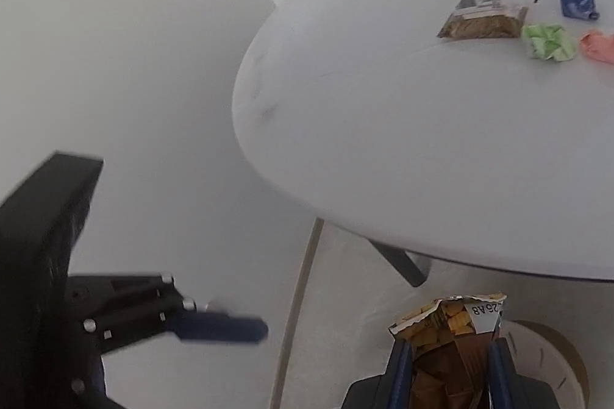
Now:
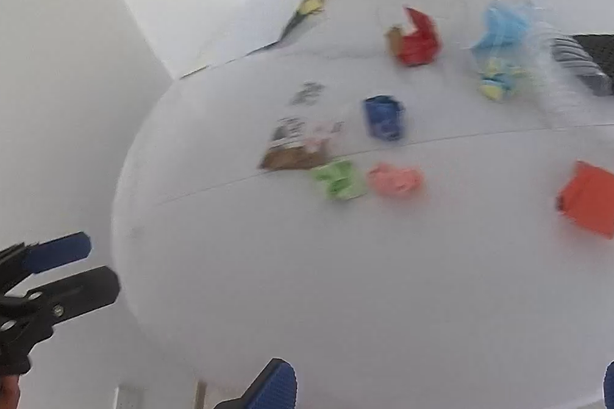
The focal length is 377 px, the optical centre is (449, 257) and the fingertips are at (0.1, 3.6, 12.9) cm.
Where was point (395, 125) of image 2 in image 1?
[592, 6]
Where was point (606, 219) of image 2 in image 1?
out of view
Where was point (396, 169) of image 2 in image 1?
[611, 35]
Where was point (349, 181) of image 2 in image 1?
[559, 44]
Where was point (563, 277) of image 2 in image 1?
out of view
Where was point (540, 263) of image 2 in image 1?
out of view
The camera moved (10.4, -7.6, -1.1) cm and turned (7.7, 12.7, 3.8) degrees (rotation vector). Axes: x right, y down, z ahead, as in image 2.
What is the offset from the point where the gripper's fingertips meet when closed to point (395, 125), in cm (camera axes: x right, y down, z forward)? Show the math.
In image 1: (592, 6)
Lens distortion: too large to triangulate
Depth by eye: about 33.9 cm
Right of the camera: about -5.1 cm
Down from the camera: about -12.5 cm
Offset = (right, down, depth) - fingertips = (-5.1, -12.5, 33.9) - (0.1, 3.6, 12.9) = (-5.2, -16.1, 21.0) cm
Is that point where the fingertips would close? no
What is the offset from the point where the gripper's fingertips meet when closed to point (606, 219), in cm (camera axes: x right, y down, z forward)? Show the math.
In image 1: out of view, so can't triangulate
Depth by eye: about 23.8 cm
Right of the camera: about 10.6 cm
Down from the camera: about -2.6 cm
Offset = (right, down, depth) - fingertips = (10.6, -2.6, 23.8) - (0.1, 3.6, 12.9) = (10.5, -6.2, 10.9) cm
Is that point where the fingertips would close? no
